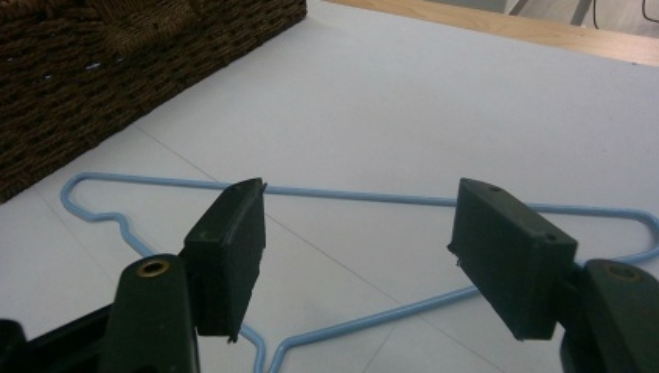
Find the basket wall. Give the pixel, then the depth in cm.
<117, 70>, 28.7 cm
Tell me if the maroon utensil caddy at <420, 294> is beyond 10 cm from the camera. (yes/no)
I can't spot any maroon utensil caddy.
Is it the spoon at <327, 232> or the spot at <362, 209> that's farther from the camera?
I don't see a spoon.
